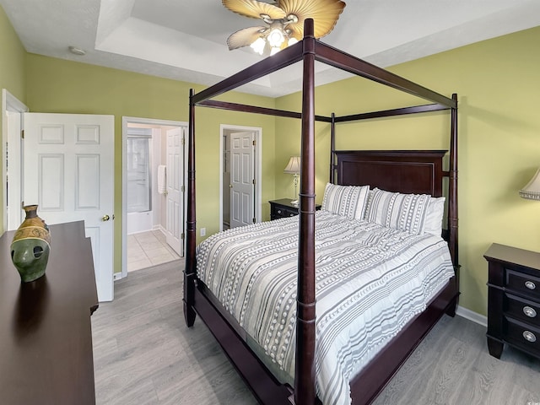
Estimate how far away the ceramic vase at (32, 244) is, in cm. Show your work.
Endpoints: (31, 204), (27, 283)
Real size ~ 35.6 cm
Size in pixels = sqrt((31 - 27)**2 + (283 - 204)**2) = 79 px
Focal length ~ 280 px
Depth = focal length * real size / size in pixels = 280 * 35.6 / 79 = 126.2 cm
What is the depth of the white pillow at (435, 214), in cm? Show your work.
Endpoints: (436, 197), (432, 234)
Real size ~ 33.9 cm
Size in pixels = sqrt((436 - 432)**2 + (234 - 197)**2) = 37 px
Depth = focal length * real size / size in pixels = 280 * 33.9 / 37 = 256.5 cm
